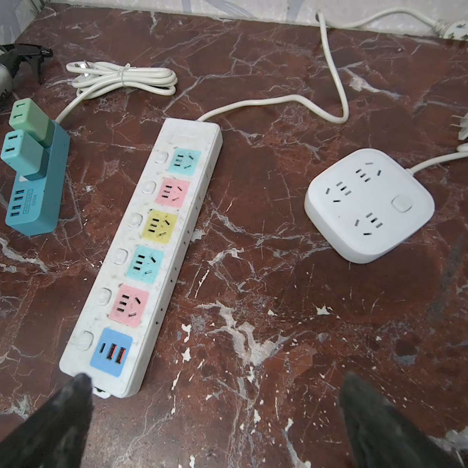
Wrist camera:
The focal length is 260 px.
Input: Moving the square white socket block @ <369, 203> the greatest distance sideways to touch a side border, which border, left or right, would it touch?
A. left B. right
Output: A
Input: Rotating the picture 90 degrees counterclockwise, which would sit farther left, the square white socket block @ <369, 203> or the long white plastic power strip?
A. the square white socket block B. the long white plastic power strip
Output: A
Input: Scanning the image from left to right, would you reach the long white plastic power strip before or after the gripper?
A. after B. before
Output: B
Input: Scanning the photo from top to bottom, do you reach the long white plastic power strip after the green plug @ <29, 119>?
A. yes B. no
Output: A
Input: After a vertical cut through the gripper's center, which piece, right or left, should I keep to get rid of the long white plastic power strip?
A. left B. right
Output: B
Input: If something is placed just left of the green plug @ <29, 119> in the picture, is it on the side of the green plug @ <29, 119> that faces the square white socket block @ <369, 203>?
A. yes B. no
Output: B
